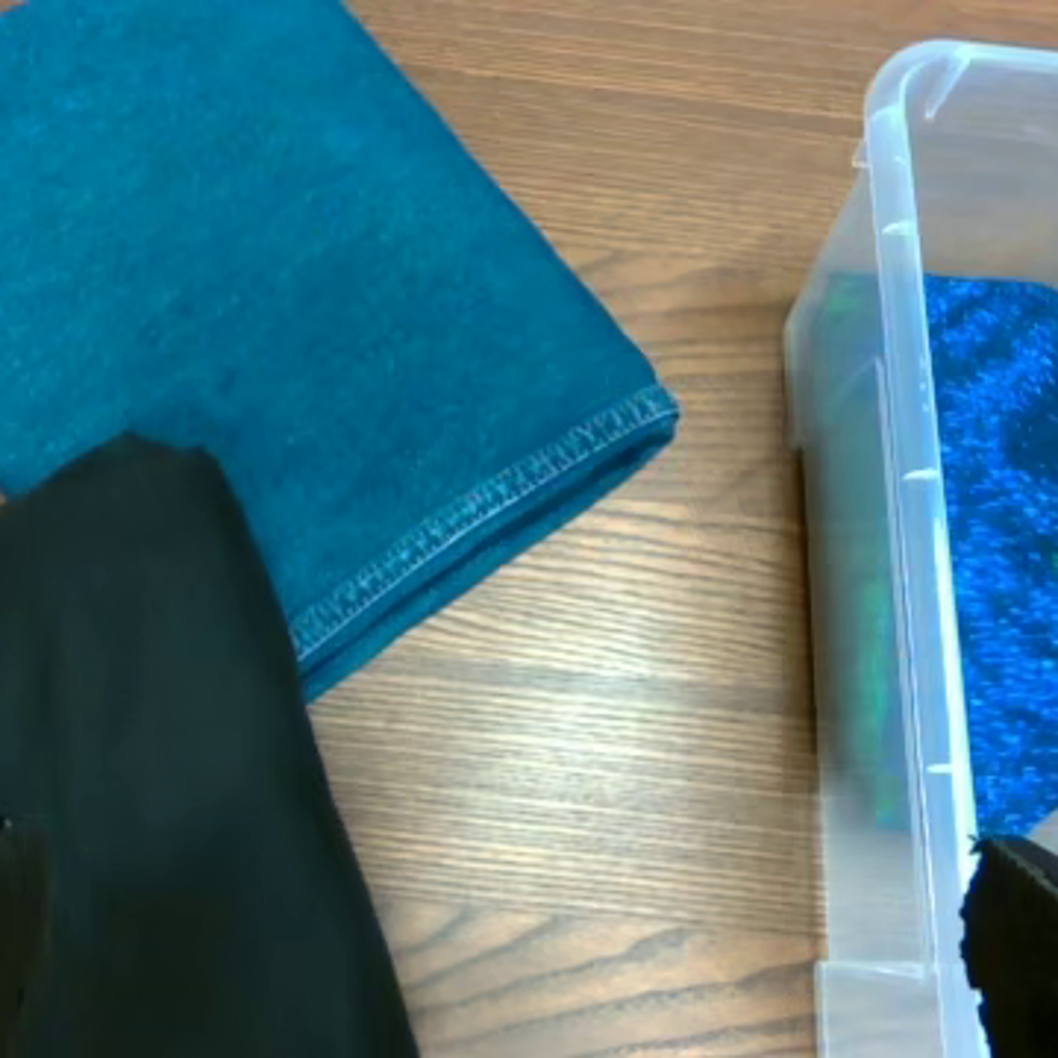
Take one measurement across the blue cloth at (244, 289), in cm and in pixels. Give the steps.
True size ≈ 21.9 cm
Opposite edges: (3, 491), (441, 126)
Apparent size = √((441 - 3)² + (491 - 126)²) = 570 px
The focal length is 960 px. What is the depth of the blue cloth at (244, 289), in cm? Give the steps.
Distance from the camera = focal length × true size / apparent size = 960 × 21.9 / 570 = 36.9 cm
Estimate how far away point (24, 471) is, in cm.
34.0
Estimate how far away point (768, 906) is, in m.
0.357
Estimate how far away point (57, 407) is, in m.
0.347
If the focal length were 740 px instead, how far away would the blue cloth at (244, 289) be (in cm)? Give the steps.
Distance from the camera = focal length × true size / apparent size = 740 × 21.9 / 570 = 28.4 cm
